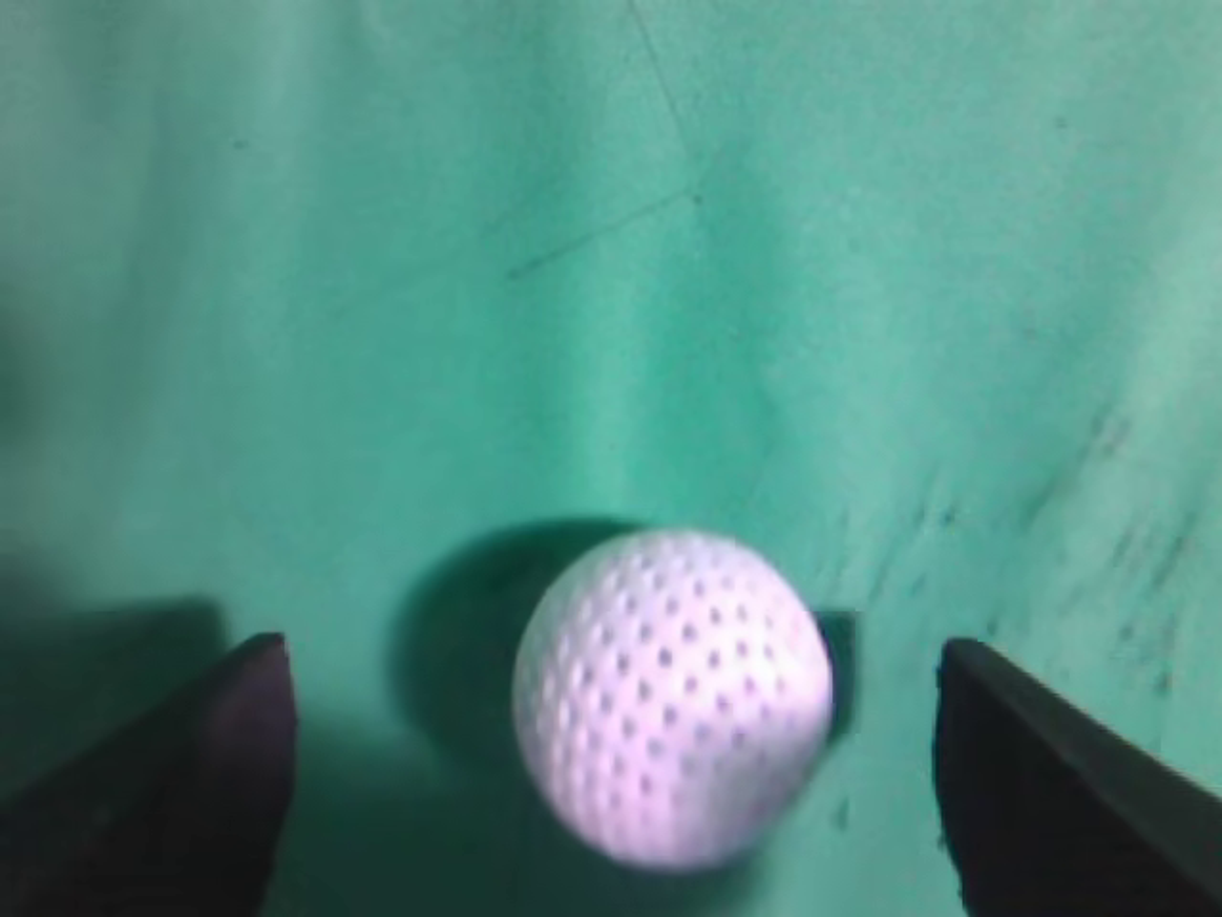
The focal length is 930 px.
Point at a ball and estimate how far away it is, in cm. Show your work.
Pixel: (673, 698)
Edges: (565, 827), (773, 567)
Span in the image = sqrt((773 - 565)**2 + (827 - 567)**2) = 333 px
Real span ~ 4.2 cm
Depth = focal length * real span / span in the image = 930 * 4.2 / 333 = 11.7 cm
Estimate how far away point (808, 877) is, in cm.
16.2
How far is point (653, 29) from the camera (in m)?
0.133
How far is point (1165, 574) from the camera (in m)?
0.147
